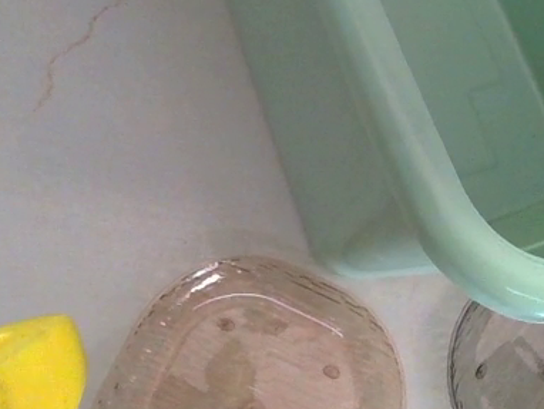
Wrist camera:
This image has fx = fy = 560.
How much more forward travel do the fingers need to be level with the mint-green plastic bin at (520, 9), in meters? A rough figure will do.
0.34 m
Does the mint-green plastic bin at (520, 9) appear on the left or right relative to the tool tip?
Right
